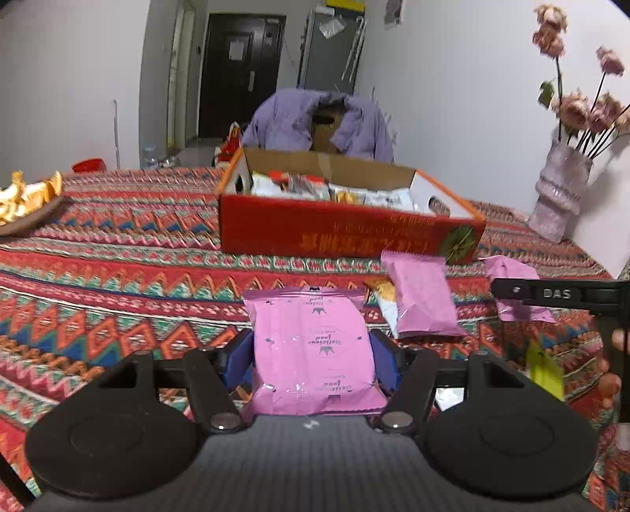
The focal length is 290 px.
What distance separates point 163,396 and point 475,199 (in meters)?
1.189

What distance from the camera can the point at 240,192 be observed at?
0.387m

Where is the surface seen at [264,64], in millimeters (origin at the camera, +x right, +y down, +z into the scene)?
(-735, -2997, 3688)

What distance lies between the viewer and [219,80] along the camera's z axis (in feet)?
12.180

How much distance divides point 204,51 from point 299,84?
2.257 meters

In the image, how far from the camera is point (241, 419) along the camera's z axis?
2.39 inches

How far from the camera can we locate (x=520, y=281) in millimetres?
189

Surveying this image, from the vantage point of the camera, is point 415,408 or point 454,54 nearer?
point 415,408

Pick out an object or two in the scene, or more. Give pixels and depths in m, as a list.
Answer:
- red box (339,232): 0.313 m
- pink snack packet (313,347): 0.129 m

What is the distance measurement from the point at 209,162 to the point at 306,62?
157.1cm

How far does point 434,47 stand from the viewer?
1.176m

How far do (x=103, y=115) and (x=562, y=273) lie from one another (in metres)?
3.101

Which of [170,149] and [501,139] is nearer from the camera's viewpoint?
[501,139]

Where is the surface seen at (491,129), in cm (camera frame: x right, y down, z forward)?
(68.4, -50.9, 89.6)

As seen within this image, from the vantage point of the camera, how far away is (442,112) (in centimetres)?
121.0

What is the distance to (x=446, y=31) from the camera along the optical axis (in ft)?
3.426

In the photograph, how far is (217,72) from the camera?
3.630 metres

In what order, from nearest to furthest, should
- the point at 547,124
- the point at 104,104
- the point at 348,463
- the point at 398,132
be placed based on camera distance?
the point at 348,463 → the point at 547,124 → the point at 398,132 → the point at 104,104
